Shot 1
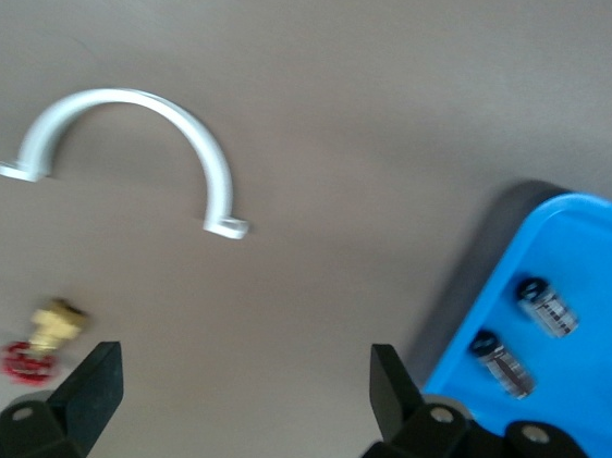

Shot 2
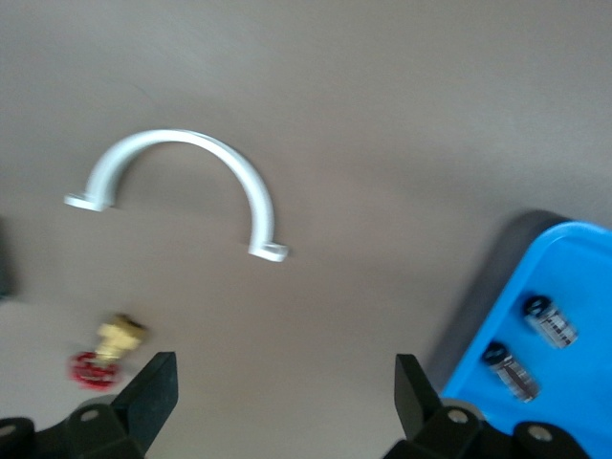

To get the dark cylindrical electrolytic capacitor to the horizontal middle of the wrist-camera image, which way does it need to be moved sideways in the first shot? left
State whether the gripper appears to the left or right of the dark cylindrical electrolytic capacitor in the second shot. left
